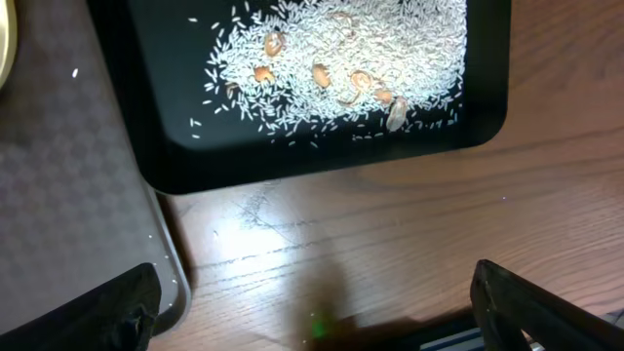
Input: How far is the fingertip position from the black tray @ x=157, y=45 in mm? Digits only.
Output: 221
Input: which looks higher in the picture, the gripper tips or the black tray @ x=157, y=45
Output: the black tray @ x=157, y=45
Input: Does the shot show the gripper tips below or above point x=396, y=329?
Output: above
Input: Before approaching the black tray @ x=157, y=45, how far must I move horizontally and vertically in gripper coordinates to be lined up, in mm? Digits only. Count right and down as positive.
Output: (-114, -61)
